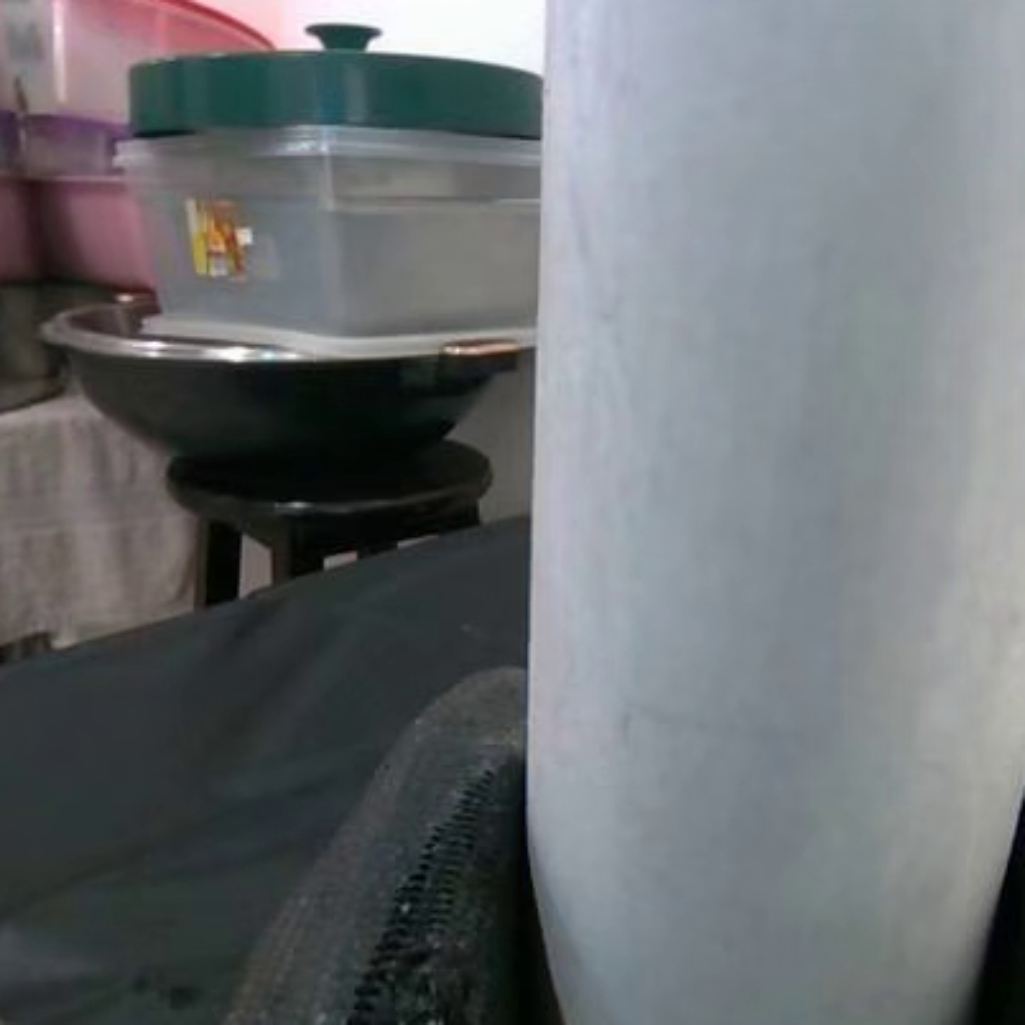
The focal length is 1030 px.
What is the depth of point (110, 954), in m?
0.262
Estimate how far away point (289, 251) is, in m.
0.675
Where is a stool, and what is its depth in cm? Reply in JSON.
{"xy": [309, 513], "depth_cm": 71.7}
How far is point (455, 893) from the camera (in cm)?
6.3
